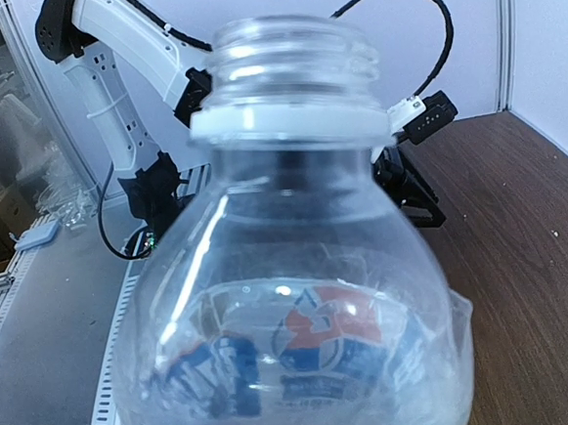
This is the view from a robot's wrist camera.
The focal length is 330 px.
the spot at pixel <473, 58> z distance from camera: 0.59 metres.
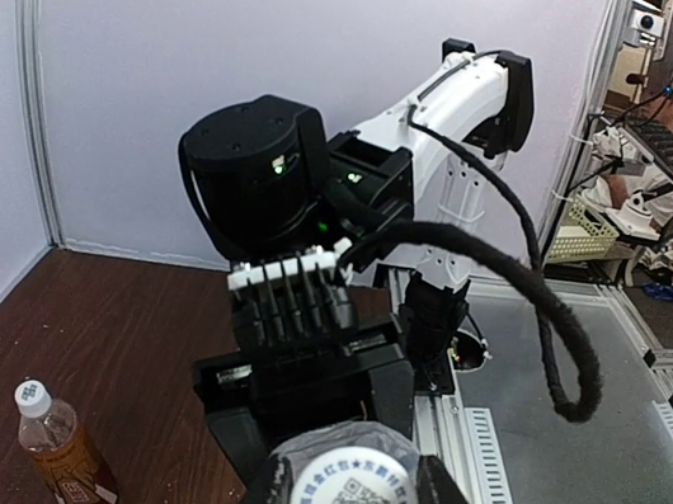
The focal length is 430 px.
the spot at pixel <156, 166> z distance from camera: 0.74 metres.
